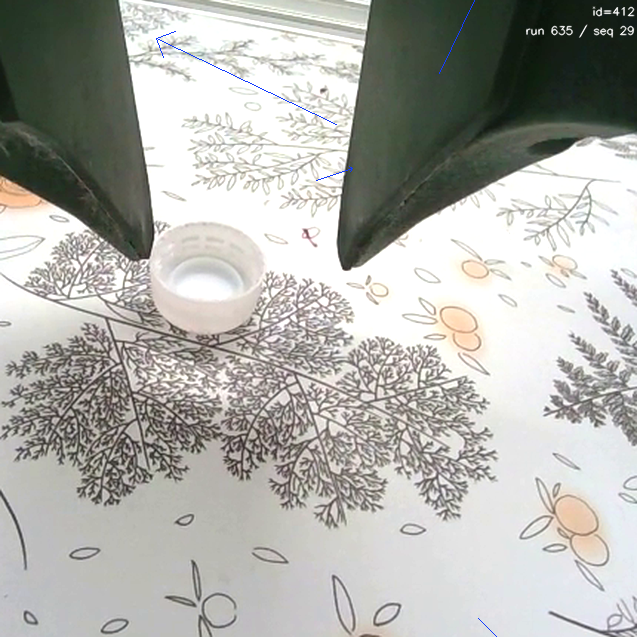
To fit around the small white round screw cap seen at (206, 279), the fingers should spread 3 cm.
